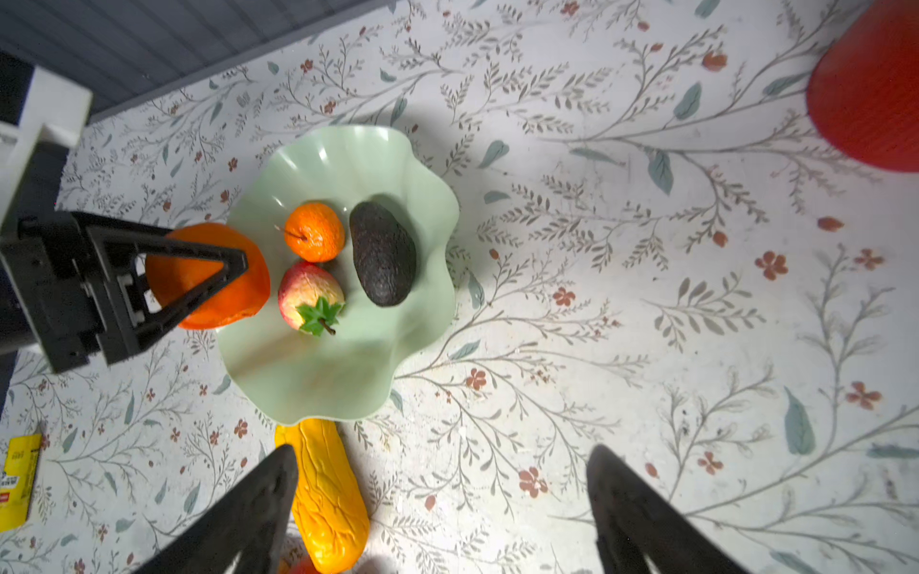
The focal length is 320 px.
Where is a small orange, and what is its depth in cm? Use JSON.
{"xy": [314, 230], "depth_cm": 28.0}
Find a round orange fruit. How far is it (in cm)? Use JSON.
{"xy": [173, 273], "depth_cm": 21.9}
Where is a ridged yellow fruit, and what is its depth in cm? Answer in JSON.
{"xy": [330, 511], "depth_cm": 23.1}
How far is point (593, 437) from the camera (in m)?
0.221
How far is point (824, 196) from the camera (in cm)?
20.6
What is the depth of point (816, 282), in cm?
19.9
